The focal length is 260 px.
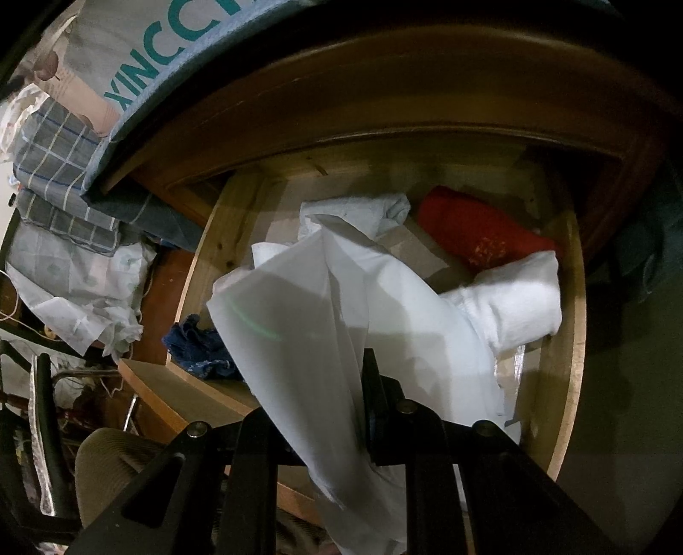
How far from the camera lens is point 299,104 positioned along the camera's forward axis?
0.373 ft

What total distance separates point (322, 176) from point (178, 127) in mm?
225

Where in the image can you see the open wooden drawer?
[572,342]

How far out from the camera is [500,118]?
94 mm

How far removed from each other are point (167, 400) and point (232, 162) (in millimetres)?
184

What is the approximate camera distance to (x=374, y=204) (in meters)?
0.227

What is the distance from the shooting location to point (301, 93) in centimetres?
10.4

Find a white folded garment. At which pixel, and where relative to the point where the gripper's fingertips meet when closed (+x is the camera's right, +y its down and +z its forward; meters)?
(521, 295), offset (0.120, -0.034, 0.018)

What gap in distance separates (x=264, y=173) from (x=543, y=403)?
0.420 meters

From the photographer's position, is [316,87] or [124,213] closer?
[316,87]

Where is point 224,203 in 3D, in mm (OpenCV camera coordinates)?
(-138, -104, 281)

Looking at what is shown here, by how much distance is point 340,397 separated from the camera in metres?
0.082

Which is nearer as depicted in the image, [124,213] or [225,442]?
[225,442]

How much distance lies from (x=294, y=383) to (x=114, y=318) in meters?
1.123

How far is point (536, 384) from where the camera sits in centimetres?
17.7

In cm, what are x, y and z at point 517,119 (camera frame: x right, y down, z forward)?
(9.0, -8.7, 9.0)

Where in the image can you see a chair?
[57,454]

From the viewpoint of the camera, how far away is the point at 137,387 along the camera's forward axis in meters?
0.158

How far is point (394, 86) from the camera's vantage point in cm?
9.4

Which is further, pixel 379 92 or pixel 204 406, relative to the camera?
pixel 204 406

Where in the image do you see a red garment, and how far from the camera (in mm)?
(478, 235), 190 mm
